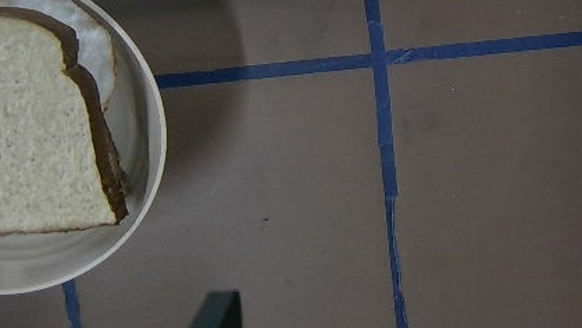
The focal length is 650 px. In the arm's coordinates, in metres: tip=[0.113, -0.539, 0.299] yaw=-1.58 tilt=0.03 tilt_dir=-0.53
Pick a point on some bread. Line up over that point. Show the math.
Bread: pixel (29, 163)
Where the gripper would land: (399, 113)
Gap right in the image ≈ -0.216 m
Gap up in the image ≈ -0.010 m
Image right, in the arm's axes = (cos(yaw), sin(yaw)) = (cos(-1.58), sin(-1.58)) = (-0.009, -1.000)
Image up, in the arm's axes = (-sin(yaw), cos(yaw)) = (1.000, -0.009)
Move = gap right * image right + gap up * image up = -0.216 * (-0.009, -1.000) + (-0.010) * (1.000, -0.009) = (-0.008, 0.216) m
New position = tip + move = (0.113, -0.539) + (-0.008, 0.216) = (0.105, -0.323) m
Distance to move = sqrt((-0.008)^2 + 0.216^2) = 0.216 m
Lined up before the move (within 0.02 m)? 0.216 >= 0.02, so no
